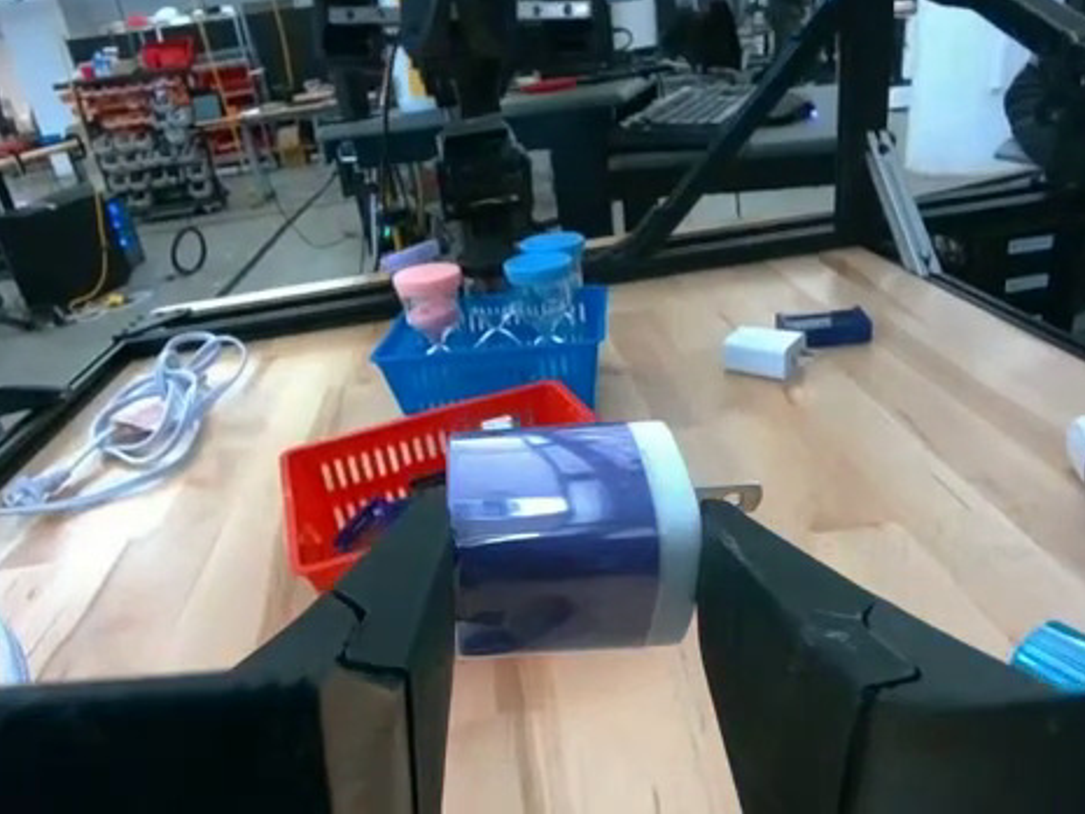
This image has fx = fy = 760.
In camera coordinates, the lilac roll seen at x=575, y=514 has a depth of 10 centimetres.
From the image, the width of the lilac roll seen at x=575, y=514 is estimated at 3 centimetres.
